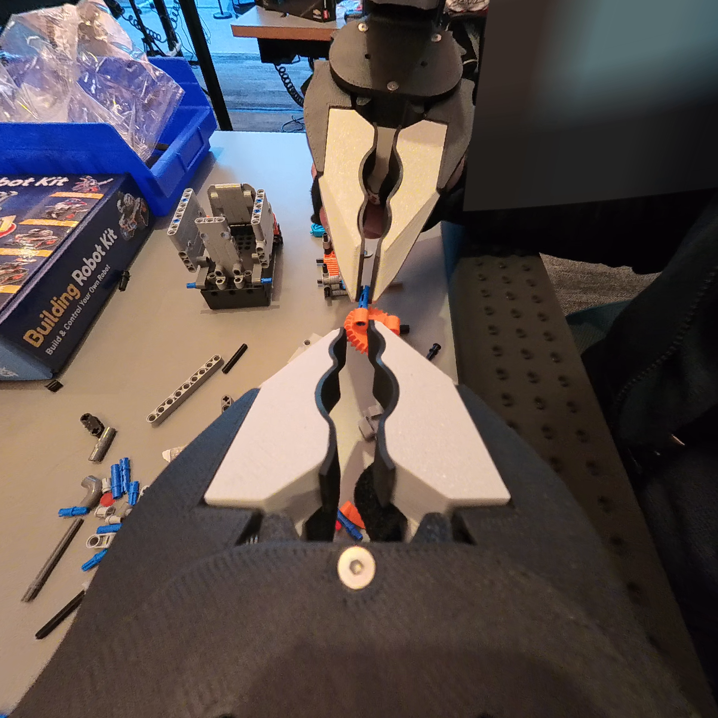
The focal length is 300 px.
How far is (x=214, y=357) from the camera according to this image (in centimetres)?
25.8

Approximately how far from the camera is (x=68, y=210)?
28.6 cm

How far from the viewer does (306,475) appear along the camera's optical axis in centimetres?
6.8

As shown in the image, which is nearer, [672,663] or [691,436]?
[672,663]

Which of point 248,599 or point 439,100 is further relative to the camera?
point 439,100

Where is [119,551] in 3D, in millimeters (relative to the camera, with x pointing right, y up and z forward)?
(-44, -35, 55)

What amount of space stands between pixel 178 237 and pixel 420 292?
0.22 metres

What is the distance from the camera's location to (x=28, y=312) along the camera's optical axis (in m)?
0.23

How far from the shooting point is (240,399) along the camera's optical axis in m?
0.09

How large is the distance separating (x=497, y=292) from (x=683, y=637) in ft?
0.79

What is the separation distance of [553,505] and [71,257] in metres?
0.37

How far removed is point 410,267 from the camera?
0.33 m

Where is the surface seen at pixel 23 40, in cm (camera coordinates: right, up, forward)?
(-37.5, 35.7, 33.7)

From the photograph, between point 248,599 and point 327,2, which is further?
point 327,2

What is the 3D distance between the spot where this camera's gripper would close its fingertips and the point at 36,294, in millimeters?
267

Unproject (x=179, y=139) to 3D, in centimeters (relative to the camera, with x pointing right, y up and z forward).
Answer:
(-22.9, 28.0, 38.5)

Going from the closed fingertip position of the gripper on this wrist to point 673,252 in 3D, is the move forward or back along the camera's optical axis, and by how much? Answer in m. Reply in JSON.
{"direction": "forward", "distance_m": 0.131}

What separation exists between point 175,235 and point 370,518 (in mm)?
263

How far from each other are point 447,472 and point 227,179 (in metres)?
0.50

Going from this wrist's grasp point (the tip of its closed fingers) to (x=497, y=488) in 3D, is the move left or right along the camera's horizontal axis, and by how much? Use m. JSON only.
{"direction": "right", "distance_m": 0.030}

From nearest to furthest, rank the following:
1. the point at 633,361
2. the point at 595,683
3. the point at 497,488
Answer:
the point at 595,683 < the point at 497,488 < the point at 633,361

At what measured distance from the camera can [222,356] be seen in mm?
266

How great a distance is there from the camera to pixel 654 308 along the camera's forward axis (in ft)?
0.68

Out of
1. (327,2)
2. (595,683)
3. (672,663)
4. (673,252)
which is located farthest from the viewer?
(327,2)

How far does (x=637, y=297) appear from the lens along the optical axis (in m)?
0.23

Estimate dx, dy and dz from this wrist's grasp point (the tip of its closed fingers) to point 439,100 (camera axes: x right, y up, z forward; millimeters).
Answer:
(43, 123, 10)
